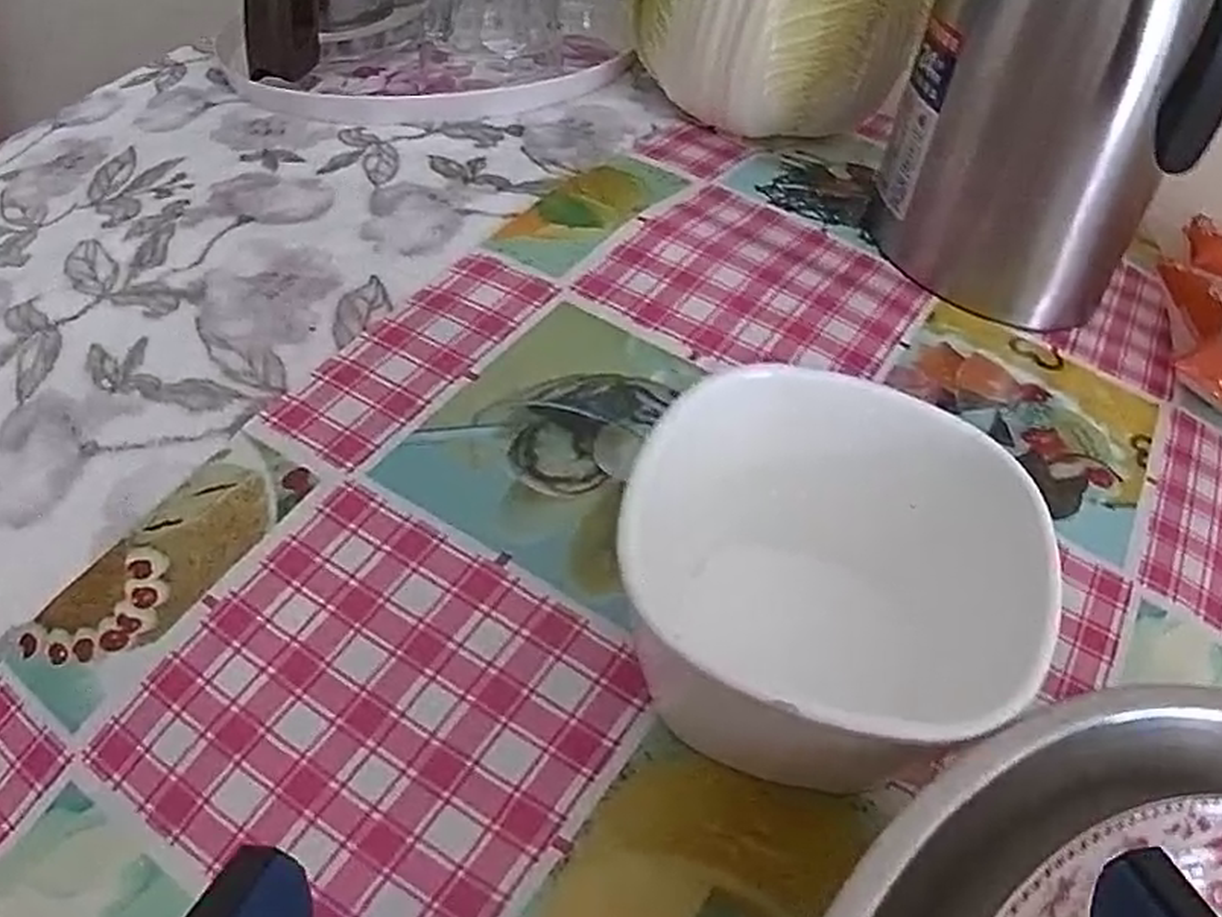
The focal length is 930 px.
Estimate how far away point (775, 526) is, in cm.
28.8
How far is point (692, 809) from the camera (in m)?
0.24
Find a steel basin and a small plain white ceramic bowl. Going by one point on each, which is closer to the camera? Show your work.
Steel basin: at (1041, 782), depth ≈ 19.4 cm
Small plain white ceramic bowl: at (838, 569), depth ≈ 29.2 cm
Compare the depths: 19.4 < 29.2
Answer: steel basin
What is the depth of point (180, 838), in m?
0.21
